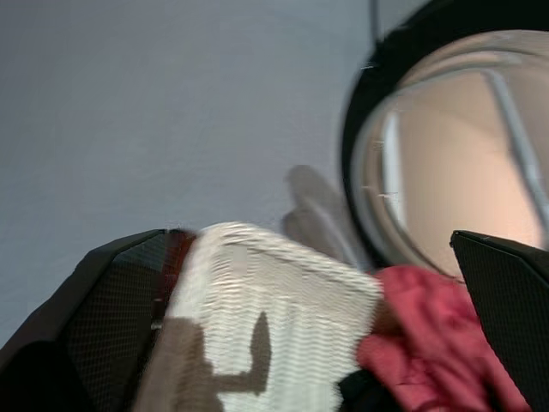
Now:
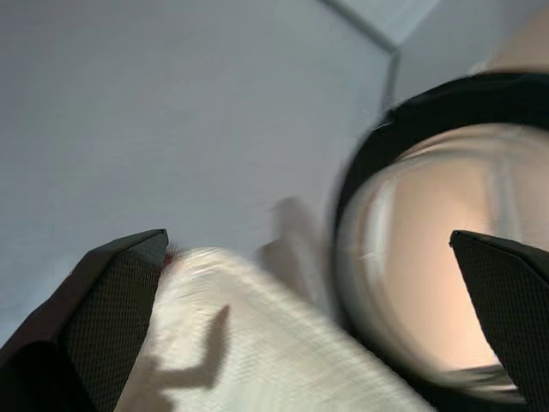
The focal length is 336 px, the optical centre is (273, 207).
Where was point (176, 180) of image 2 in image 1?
[184, 173]
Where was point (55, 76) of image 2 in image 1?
[44, 101]
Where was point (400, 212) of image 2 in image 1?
[407, 148]
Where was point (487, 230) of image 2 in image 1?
[499, 144]
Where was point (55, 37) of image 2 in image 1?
[33, 63]
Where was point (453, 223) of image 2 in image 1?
[463, 146]
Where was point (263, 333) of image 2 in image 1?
[299, 292]
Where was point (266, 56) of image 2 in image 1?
[242, 29]
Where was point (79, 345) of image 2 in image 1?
on the gripper
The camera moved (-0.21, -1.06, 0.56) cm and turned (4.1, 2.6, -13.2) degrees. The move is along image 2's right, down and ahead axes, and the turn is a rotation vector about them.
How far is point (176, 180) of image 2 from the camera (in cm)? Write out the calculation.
Same point in image 1: (184, 173)
Lens distortion: small
Without the rotation = (184, 173) rotated by (-4.1, -2.6, 13.2) degrees = (176, 175)
Shift in y = 175 − 180 = -5 px, too small to triangulate
Depth by eye ≈ 75.7 cm
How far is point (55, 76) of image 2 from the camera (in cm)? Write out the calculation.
Same point in image 1: (44, 101)
Lens distortion: small
Without the rotation = (44, 101) rotated by (-4.1, -2.6, 13.2) degrees = (55, 73)
Shift in y = 73 − 76 = -3 px, too small to triangulate
Depth by eye ≈ 73.4 cm
